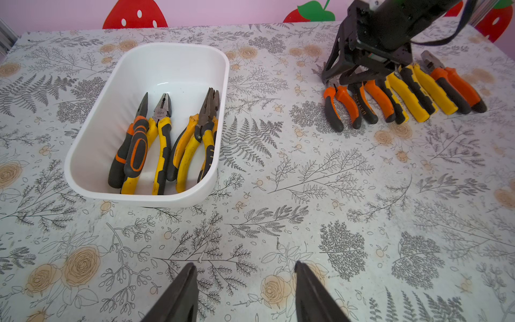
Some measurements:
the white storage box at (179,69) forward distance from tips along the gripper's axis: 27.7 centimeters
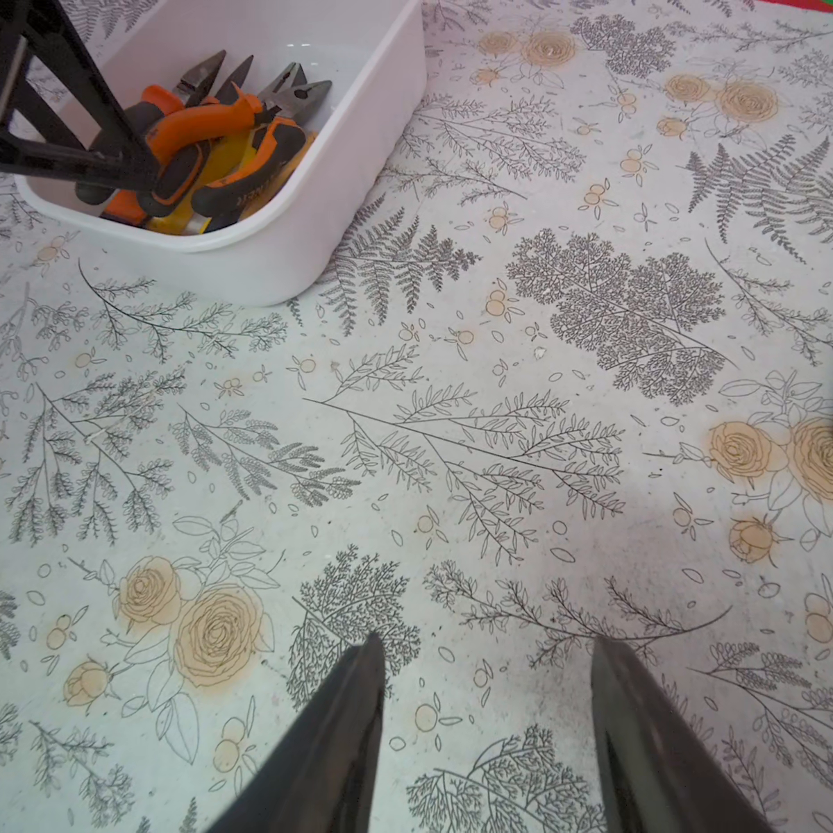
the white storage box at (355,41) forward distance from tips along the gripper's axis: 34.8 centimeters
